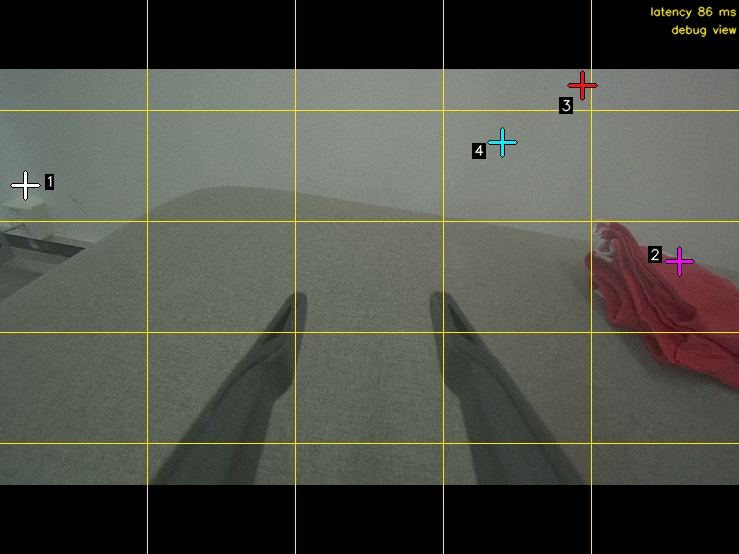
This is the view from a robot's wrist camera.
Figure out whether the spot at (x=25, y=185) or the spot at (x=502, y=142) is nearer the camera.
The spot at (x=502, y=142).
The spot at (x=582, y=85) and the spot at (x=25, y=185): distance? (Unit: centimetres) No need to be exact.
125 centimeters.
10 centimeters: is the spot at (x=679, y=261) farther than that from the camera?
Yes.
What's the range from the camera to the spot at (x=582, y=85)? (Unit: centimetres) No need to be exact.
52 centimeters.
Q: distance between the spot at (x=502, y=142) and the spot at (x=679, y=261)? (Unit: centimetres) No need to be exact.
37 centimeters.
